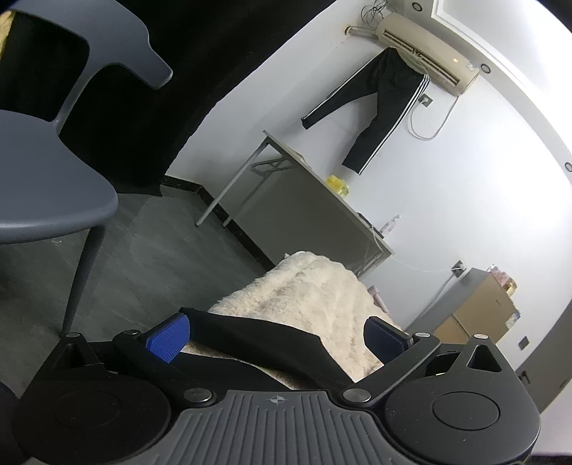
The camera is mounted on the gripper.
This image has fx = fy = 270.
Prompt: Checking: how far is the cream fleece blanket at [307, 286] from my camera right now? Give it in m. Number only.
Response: 0.548

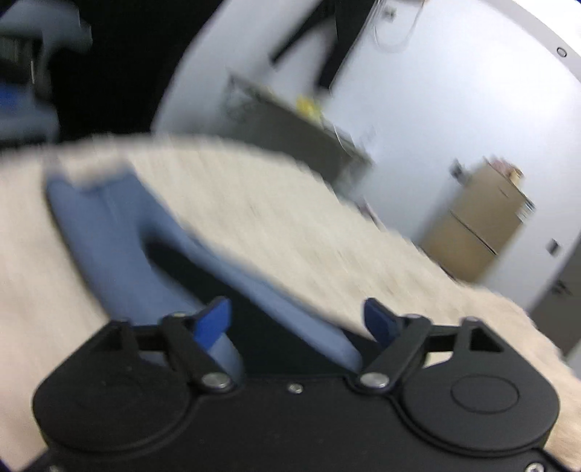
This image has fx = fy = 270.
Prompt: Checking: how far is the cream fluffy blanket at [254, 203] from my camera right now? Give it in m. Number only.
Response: 0.522

